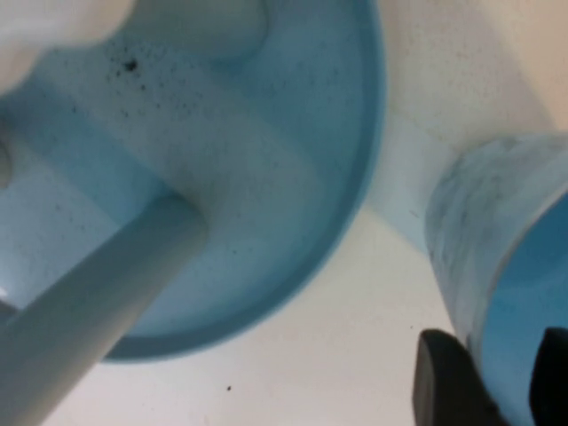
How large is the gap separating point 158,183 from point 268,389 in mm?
92

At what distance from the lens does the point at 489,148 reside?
175 mm

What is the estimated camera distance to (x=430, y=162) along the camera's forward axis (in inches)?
7.41

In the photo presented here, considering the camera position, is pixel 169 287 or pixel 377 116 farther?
pixel 169 287

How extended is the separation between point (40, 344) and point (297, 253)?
0.099m

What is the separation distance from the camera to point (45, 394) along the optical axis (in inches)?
4.41

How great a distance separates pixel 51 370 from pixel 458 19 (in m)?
0.156

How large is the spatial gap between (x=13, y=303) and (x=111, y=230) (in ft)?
0.164

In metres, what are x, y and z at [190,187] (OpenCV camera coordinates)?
(-0.033, -0.013, 0.193)

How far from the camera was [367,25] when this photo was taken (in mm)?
173

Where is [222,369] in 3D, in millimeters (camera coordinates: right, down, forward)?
(-24, 57, 213)

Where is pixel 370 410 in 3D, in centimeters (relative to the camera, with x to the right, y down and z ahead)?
(3.5, 7.4, 21.4)

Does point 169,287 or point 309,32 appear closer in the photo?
point 309,32

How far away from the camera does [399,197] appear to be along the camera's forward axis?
19.2cm

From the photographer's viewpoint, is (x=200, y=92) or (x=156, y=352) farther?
(x=156, y=352)

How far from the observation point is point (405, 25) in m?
0.177

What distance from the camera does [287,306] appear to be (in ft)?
0.670

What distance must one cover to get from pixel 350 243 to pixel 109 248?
85mm

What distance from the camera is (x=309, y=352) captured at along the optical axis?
8.24 inches

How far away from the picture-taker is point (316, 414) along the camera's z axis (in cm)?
21.6
